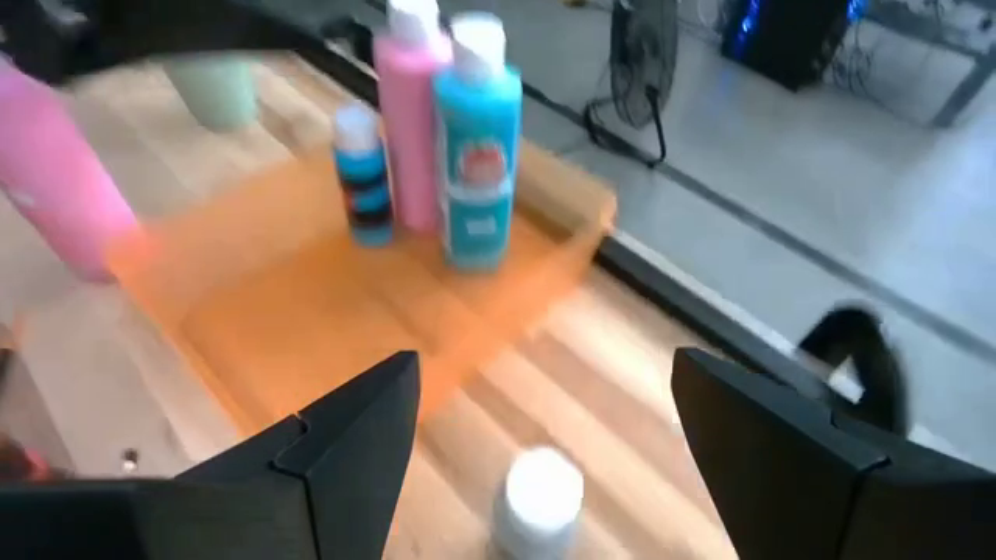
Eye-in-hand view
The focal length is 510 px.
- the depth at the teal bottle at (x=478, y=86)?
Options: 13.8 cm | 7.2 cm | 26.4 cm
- 26.4 cm
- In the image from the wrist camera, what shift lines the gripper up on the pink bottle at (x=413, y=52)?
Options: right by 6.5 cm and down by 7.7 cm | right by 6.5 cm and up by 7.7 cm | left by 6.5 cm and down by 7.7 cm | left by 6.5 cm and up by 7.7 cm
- left by 6.5 cm and up by 7.7 cm
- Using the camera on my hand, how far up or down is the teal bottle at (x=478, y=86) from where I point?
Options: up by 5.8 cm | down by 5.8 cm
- up by 5.8 cm
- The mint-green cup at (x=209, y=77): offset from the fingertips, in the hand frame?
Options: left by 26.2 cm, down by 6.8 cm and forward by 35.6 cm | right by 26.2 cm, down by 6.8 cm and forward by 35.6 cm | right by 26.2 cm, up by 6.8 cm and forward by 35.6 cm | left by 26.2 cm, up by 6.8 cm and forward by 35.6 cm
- left by 26.2 cm, up by 6.8 cm and forward by 35.6 cm
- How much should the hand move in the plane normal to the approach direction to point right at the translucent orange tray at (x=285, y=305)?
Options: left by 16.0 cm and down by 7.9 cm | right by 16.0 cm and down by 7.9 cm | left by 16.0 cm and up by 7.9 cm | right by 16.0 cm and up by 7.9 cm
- left by 16.0 cm and down by 7.9 cm
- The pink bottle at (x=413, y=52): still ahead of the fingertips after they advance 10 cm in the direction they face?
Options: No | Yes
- Yes
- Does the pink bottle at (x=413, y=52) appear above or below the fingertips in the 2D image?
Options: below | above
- above
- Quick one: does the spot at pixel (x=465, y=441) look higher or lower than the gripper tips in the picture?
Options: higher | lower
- lower
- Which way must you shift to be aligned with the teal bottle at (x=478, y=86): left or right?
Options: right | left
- left
